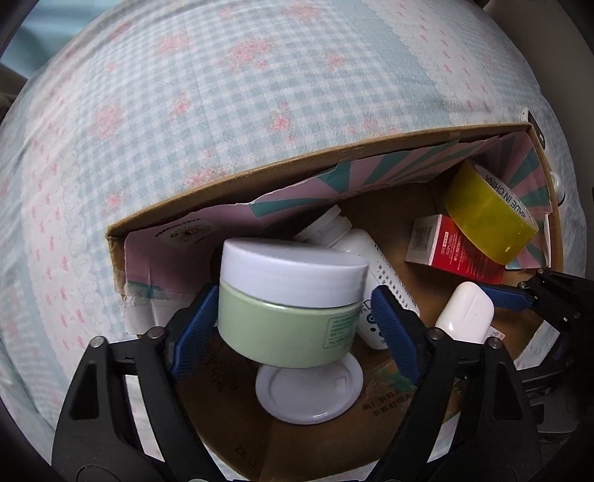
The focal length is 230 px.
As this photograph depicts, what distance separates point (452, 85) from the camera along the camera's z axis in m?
0.207

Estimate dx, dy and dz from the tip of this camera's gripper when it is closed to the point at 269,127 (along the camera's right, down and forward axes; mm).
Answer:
(-26, -149, 86)

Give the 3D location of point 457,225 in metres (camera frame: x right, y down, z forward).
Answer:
(0.138, -0.010, 0.157)

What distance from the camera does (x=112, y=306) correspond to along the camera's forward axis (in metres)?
0.197

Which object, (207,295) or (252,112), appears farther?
(252,112)

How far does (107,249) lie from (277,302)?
24.7 cm

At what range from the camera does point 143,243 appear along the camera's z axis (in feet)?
0.303

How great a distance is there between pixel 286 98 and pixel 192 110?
10.9 centimetres

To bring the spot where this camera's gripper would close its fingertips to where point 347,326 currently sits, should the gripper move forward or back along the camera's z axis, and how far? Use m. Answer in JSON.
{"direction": "back", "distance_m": 0.041}

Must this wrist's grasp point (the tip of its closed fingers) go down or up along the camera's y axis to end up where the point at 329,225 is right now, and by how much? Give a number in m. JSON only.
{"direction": "up", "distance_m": 0.042}

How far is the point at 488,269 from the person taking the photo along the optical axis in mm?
159

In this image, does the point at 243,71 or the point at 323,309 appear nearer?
the point at 323,309

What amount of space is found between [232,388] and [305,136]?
0.762 ft

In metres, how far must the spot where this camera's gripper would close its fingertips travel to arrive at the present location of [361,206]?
0.118

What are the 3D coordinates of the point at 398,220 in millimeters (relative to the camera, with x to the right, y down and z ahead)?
(102, -16, 207)

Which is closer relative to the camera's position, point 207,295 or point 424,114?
point 207,295

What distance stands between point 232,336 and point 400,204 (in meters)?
0.193

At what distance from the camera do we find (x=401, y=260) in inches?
8.11

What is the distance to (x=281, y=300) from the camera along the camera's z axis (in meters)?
0.080

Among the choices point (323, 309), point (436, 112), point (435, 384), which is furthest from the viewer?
point (436, 112)

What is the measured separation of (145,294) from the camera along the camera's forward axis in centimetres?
9.0

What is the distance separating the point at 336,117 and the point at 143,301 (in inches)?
9.11

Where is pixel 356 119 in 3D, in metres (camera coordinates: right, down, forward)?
(0.066, -0.125, 0.211)

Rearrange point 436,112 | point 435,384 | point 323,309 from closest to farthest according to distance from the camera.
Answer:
point 435,384
point 323,309
point 436,112

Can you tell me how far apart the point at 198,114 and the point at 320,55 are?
0.166m

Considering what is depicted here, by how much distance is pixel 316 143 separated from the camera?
0.213m

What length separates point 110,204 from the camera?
0.202 metres
